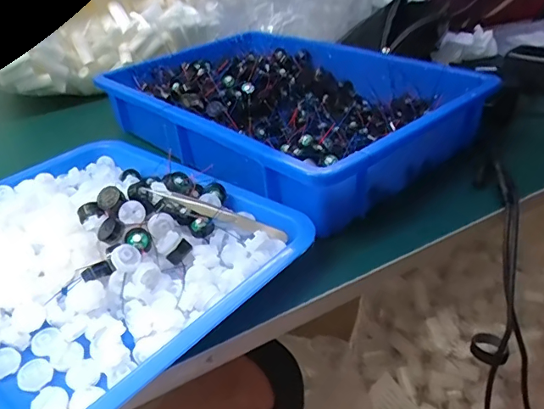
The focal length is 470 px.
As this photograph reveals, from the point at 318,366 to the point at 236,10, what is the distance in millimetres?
551

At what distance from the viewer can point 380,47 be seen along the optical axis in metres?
0.663

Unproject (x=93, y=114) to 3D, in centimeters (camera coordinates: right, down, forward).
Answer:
(-32.9, -16.5, 87.5)

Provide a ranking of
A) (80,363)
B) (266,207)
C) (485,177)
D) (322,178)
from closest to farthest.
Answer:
(80,363) → (322,178) → (266,207) → (485,177)

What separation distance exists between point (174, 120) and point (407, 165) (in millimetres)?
238

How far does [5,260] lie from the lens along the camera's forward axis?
379 mm

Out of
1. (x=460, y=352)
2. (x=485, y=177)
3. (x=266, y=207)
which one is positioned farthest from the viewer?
(x=460, y=352)

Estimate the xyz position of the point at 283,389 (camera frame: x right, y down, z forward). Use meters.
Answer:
(0.013, 0.217, 0.555)

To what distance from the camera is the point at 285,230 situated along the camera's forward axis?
394 millimetres

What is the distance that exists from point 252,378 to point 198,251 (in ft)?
0.741

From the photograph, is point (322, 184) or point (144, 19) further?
point (144, 19)

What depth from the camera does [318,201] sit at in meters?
0.387

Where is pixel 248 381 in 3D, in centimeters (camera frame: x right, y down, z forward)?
(-2.6, 19.7, 52.9)

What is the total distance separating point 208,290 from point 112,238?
0.300 feet

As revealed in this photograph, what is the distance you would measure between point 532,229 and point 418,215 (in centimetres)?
65.3

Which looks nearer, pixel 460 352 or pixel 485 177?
pixel 485 177

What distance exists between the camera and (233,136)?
1.410 feet

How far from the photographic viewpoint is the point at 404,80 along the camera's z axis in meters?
0.532

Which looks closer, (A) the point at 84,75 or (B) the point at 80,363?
(B) the point at 80,363

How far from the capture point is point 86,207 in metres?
0.393

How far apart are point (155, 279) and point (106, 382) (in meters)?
0.078

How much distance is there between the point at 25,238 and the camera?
394 mm

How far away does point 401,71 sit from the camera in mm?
533
